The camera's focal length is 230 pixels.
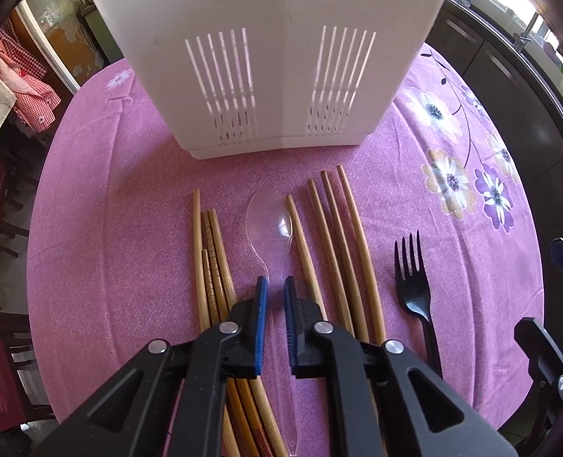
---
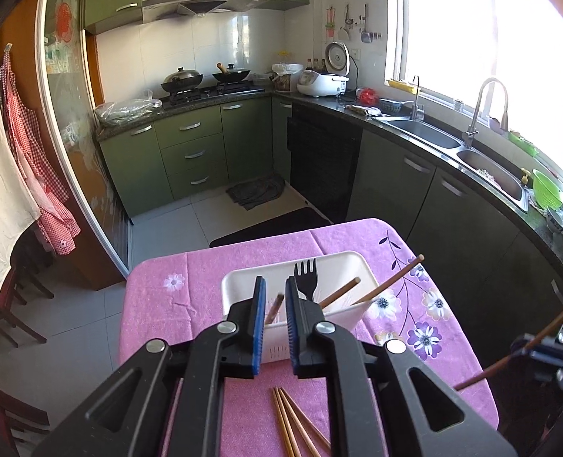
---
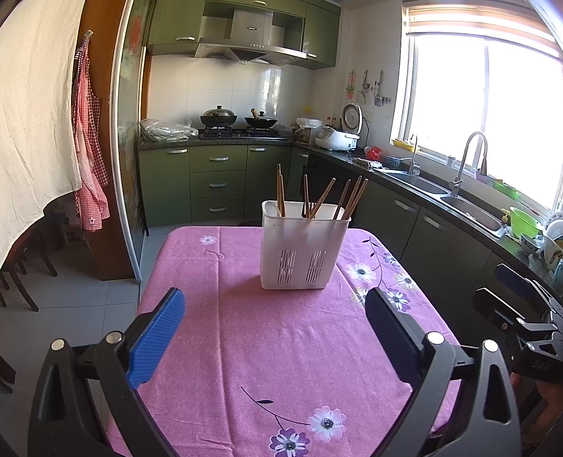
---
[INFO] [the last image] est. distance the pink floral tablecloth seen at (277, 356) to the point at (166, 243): 383 millimeters
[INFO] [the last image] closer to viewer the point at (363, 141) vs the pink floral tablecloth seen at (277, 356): the pink floral tablecloth seen at (277, 356)
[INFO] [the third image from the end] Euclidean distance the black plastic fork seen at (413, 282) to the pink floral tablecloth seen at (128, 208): 206 millimeters
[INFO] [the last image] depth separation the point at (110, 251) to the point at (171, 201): 608 millimeters
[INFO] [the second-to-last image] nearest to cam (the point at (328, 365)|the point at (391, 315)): the point at (328, 365)
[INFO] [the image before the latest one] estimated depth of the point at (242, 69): 1438 millimeters
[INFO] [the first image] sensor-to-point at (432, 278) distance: 131 millimeters
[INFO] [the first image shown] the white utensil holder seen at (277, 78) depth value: 89 millimeters
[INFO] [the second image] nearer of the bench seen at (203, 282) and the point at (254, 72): the bench seen at (203, 282)
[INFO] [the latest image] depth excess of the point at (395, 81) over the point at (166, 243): 861 millimeters
